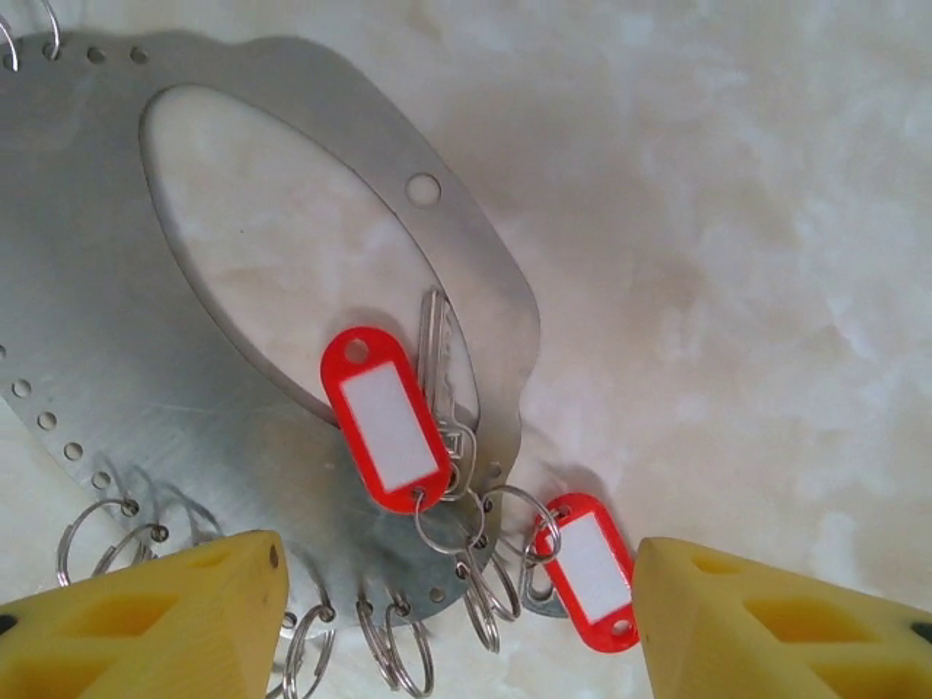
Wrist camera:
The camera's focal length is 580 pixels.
Q: Suppose a straight sweep across the picture passes the smaller tag @ (590, 568) and then the silver key @ (437, 364). Does it end on the left or right side?
A: left
Q: Suppose the robot is aiming for the silver key @ (437, 364) but is positioned above the smaller tag @ (590, 568) by mistake. To fix this, should it move right or left?
A: left
Q: Scanning the photo from top to bottom, do you reach the smaller tag @ (590, 568) before the silver key @ (437, 364)?
A: no
